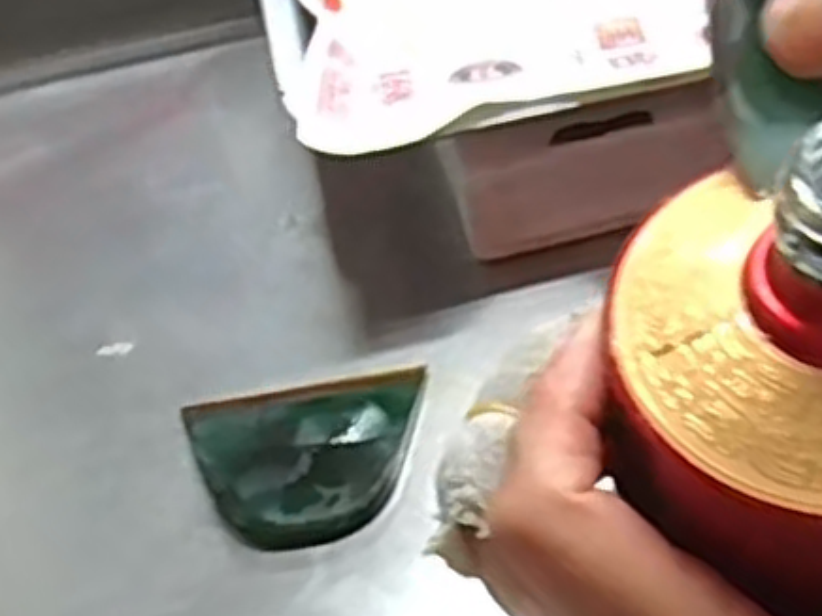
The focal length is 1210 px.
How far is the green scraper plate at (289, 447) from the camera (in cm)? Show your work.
Endpoints: (180, 417), (427, 373)
True size ≈ 8.4 cm
Size in the image = √((427 - 180)² + (417 - 373)²) = 251 px
Depth = focal length · true size / size in the image = 1210 · 8.4 / 251 = 40.5 cm
